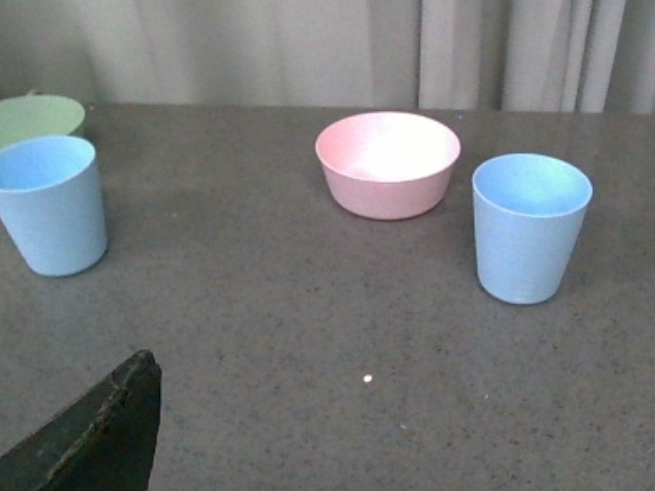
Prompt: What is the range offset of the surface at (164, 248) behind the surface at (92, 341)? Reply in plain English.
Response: Close to 85 mm.

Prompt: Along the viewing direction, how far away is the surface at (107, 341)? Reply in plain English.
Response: Looks like 456 mm.

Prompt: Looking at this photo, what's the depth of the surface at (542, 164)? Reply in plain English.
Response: Roughly 459 mm from the viewpoint.

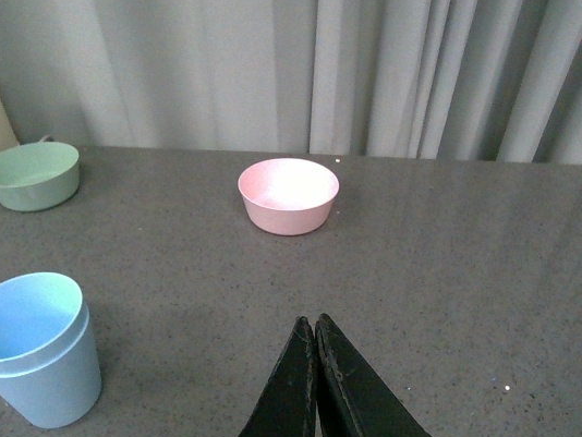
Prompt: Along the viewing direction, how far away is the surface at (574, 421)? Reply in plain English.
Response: Looks like 329 mm.

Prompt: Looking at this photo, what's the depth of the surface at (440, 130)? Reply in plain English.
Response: Roughly 660 mm from the viewpoint.

